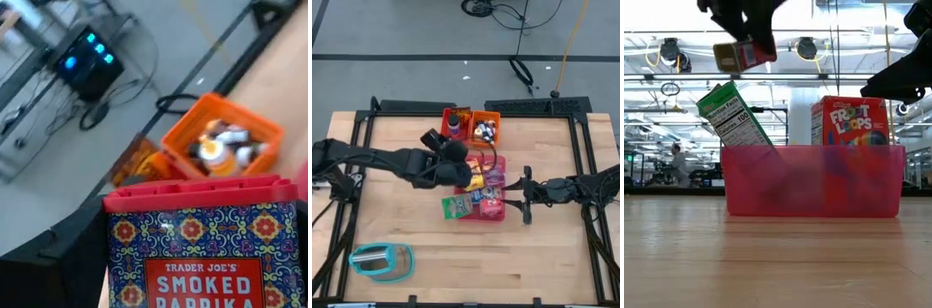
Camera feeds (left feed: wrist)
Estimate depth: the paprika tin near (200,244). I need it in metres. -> 0.08
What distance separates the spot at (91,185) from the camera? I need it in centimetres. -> 188
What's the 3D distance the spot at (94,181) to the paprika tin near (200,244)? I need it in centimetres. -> 186
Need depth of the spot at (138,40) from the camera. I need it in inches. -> 103
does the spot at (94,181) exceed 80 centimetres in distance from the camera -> yes
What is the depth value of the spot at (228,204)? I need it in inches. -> 3
